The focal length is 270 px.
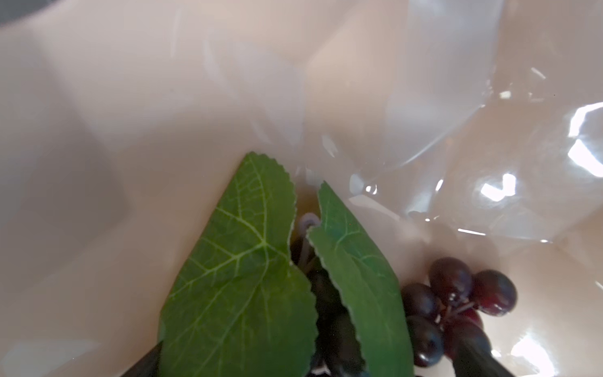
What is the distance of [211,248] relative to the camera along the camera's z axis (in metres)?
0.09

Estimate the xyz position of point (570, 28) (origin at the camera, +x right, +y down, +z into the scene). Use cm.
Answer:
(7.1, -3.9, 6.8)

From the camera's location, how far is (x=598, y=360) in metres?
0.11

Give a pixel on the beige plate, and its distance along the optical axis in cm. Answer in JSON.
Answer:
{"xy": [69, 174], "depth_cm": 6.6}

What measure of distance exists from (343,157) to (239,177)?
3.9 centimetres

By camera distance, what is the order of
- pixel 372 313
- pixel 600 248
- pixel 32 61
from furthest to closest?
pixel 600 248
pixel 372 313
pixel 32 61

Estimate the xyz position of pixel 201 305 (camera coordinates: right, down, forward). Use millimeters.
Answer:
(-28, 32, 79)

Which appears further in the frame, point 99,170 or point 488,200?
point 488,200

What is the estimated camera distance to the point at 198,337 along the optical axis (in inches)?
2.94

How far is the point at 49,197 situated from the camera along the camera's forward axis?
0.216 feet

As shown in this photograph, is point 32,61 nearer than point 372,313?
Yes

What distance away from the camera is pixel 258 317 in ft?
0.24

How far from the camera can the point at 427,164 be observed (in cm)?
10.9

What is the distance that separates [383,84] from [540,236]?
0.11 meters

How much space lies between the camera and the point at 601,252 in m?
0.11

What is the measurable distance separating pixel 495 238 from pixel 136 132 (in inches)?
5.82

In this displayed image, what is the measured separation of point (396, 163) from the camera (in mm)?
109

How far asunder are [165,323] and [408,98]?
0.333 ft
